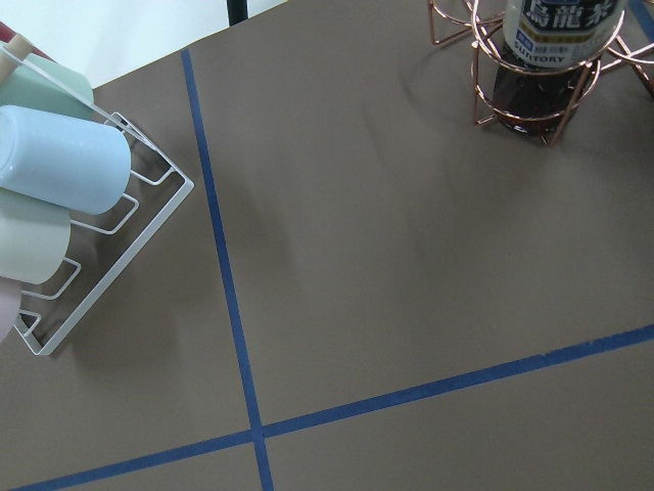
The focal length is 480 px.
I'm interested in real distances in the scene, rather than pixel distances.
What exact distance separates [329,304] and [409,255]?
7.9cm

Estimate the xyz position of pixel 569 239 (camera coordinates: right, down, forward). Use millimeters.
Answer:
(184, -6, 361)

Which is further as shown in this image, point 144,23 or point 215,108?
point 144,23

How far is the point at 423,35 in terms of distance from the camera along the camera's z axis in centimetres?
43.3

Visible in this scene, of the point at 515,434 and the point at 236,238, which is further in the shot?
the point at 236,238

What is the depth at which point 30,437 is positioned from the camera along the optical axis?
0.458 m

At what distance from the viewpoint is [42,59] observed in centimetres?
39.4

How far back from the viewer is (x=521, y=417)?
13.55 inches

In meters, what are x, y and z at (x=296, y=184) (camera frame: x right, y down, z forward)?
(-0.028, -0.058, 0.436)

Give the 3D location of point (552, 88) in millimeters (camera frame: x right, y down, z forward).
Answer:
(149, -106, 314)

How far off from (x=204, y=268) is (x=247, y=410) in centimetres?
13.4

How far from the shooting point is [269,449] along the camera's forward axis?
390mm

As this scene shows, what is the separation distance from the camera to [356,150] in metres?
0.427

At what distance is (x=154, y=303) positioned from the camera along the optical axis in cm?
45.1

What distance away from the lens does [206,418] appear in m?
0.411

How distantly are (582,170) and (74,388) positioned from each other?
49.1 centimetres

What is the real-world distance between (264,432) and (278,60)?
0.347 meters

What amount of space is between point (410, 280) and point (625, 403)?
17.2cm

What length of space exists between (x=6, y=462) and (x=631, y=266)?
580 mm

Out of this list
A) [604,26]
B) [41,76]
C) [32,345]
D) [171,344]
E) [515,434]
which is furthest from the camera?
[32,345]

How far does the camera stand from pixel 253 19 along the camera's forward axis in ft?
1.611

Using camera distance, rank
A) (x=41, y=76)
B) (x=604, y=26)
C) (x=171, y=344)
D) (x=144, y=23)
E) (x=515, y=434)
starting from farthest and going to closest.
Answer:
(x=144, y=23) → (x=171, y=344) → (x=41, y=76) → (x=515, y=434) → (x=604, y=26)

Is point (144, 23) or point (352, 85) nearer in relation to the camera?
point (352, 85)
